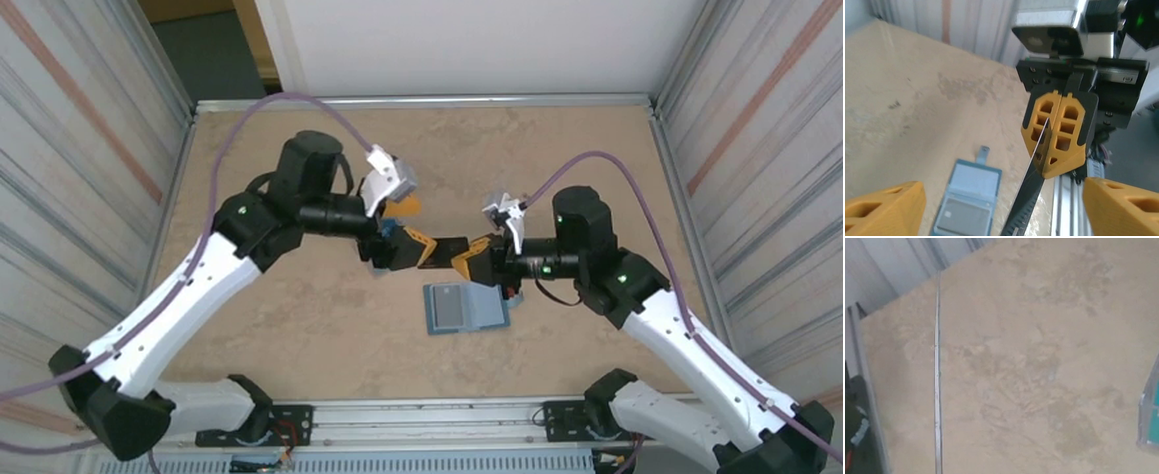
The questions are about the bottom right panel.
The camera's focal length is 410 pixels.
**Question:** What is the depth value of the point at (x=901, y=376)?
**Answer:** 56.9 cm.

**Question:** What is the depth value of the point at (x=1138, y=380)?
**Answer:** 43.5 cm.

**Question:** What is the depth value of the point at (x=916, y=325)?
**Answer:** 63.6 cm.

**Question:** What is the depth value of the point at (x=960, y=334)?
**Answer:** 58.3 cm.

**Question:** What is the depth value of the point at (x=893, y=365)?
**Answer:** 59.0 cm.

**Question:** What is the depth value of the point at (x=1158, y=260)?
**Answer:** 54.2 cm.

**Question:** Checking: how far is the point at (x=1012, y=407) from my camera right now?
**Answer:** 46.6 cm.

